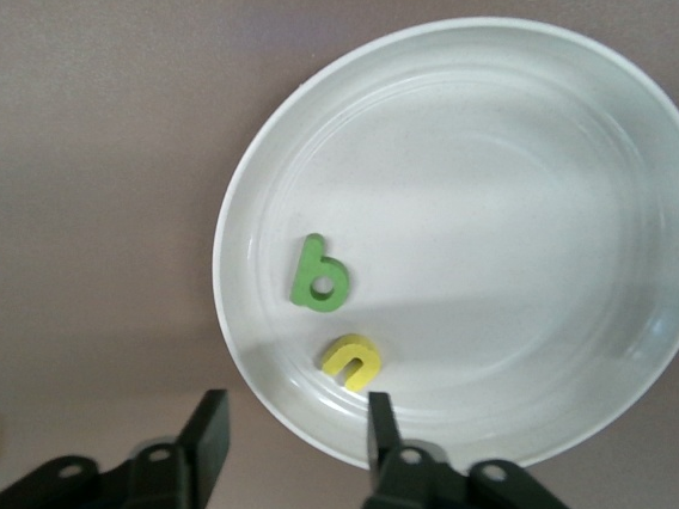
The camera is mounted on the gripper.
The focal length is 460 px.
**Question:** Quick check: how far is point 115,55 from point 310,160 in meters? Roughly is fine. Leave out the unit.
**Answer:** 0.09

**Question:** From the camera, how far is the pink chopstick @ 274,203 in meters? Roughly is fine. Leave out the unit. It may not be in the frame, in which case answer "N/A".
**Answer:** N/A

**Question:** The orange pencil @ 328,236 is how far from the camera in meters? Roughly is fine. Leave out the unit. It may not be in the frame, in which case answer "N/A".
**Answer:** N/A

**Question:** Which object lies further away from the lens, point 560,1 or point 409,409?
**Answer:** point 409,409

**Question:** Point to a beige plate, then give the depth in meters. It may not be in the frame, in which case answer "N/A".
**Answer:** 615,152, 0.18 m

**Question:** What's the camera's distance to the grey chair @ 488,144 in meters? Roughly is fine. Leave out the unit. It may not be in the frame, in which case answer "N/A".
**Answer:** N/A

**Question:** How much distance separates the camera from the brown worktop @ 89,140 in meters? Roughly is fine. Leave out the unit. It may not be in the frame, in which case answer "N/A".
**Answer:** 0.19

